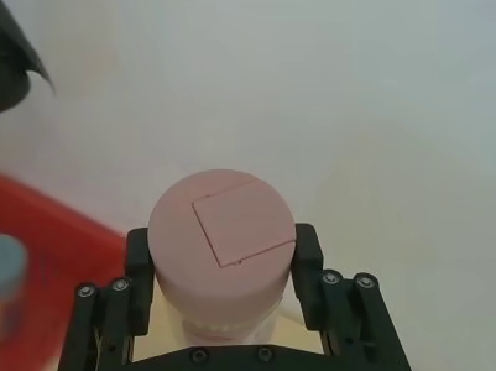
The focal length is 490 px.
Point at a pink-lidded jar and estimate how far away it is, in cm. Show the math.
Location: (222, 228)
Edge pixels: (152, 257), (291, 257)
Apparent size = 291 - 152 = 139 px
Real size ≈ 4.4 cm
Depth = focal length · real size / apparent size = 490 · 4.4 / 139 = 15.5 cm
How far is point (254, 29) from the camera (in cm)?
31.8
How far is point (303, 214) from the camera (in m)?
0.362
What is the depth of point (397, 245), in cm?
33.7
